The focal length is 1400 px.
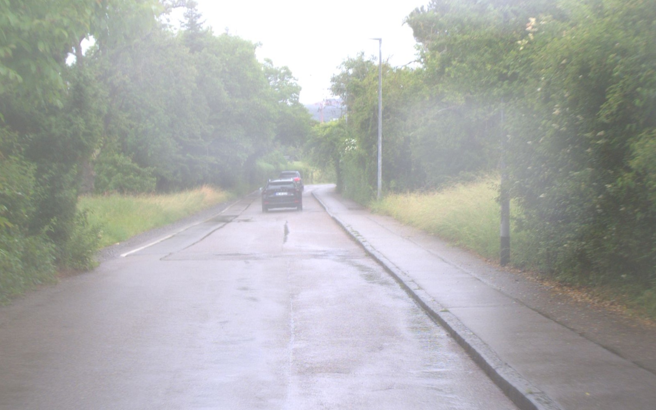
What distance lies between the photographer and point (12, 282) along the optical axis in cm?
1588

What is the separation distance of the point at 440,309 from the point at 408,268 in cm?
616

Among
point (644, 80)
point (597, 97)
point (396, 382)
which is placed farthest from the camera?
point (597, 97)

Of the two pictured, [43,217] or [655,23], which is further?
[43,217]

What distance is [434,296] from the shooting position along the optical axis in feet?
54.9

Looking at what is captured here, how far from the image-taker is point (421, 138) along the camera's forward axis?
58152mm

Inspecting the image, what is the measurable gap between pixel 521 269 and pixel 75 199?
21.6ft

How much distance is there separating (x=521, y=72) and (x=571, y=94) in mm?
1907

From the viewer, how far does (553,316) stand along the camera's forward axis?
13.8m

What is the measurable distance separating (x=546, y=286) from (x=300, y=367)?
6.77 m

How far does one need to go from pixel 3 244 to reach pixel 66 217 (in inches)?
198

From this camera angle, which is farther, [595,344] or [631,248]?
[631,248]

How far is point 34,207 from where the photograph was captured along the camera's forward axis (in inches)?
735

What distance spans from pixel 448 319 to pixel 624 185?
2.23 meters

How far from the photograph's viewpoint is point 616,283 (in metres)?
15.7

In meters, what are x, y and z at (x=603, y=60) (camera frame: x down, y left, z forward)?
(-1.33, -2.55, 13.01)

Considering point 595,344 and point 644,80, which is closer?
point 595,344

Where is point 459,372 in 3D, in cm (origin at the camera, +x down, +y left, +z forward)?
(132, -104, 1113)

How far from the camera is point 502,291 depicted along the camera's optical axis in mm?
17004

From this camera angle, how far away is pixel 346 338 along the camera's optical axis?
1317 centimetres

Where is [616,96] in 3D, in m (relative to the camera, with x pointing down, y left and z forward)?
(-1.05, -2.81, 13.73)

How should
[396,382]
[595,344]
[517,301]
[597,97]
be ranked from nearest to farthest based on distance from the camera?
[396,382], [595,344], [597,97], [517,301]

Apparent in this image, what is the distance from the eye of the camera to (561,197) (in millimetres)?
16944
